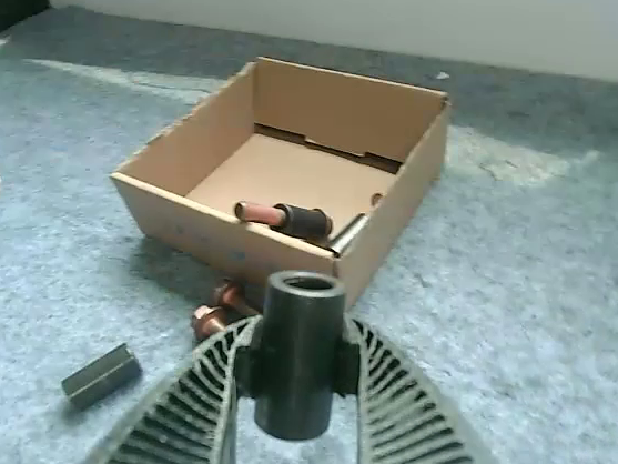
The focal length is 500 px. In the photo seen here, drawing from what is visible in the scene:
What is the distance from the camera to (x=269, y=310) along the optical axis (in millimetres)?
111

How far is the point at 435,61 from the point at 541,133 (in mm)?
136

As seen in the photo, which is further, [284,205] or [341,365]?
[284,205]

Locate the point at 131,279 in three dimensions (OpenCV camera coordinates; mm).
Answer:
(-107, 28, 307)

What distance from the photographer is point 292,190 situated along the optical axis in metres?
0.344

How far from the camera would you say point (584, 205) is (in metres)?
0.301

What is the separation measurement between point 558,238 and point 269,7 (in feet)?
1.224

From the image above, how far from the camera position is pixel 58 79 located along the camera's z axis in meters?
0.523

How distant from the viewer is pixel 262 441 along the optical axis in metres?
0.225

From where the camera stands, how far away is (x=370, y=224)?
251 millimetres

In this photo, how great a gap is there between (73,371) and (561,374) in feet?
0.792

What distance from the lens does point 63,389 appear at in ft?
0.790

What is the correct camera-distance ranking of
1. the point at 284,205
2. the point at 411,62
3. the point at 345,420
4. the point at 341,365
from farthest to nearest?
the point at 411,62 > the point at 284,205 > the point at 345,420 > the point at 341,365

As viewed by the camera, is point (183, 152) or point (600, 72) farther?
point (600, 72)

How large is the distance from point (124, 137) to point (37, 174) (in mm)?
72

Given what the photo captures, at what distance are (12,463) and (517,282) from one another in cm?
26.3

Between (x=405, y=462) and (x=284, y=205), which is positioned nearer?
(x=405, y=462)

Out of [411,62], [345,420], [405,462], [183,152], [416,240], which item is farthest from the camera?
[411,62]

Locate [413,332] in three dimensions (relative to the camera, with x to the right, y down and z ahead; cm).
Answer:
(5.3, 5.1, 25.4)

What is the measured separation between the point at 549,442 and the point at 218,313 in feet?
0.544

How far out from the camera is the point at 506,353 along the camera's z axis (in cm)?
23.8

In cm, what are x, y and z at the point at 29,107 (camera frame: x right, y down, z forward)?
(-26.3, -11.8, 48.5)

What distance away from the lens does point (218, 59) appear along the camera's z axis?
1.672 ft
